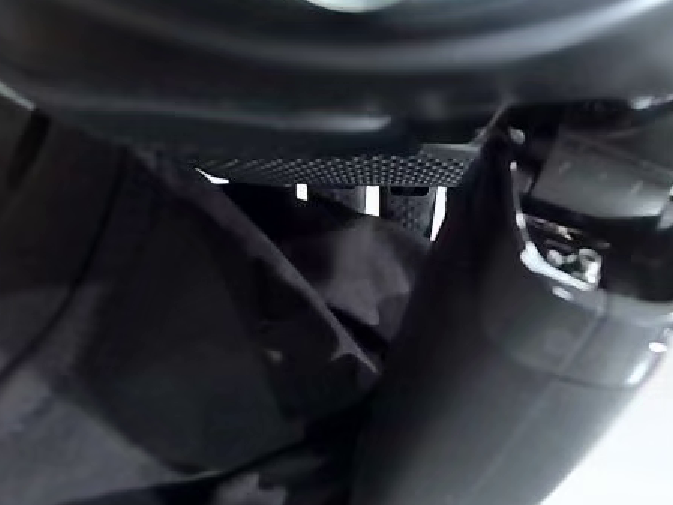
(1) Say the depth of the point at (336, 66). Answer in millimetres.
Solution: 56 millimetres.
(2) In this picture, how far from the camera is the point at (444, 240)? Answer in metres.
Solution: Close to 0.080 metres.
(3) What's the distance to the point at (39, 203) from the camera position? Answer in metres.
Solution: 0.135 metres, roughly.
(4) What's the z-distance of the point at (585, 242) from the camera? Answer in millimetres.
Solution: Close to 64 millimetres.
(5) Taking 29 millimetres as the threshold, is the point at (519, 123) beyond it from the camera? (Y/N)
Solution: Y
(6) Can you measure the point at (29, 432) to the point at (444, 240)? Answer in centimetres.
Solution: Roughly 11.3 centimetres.
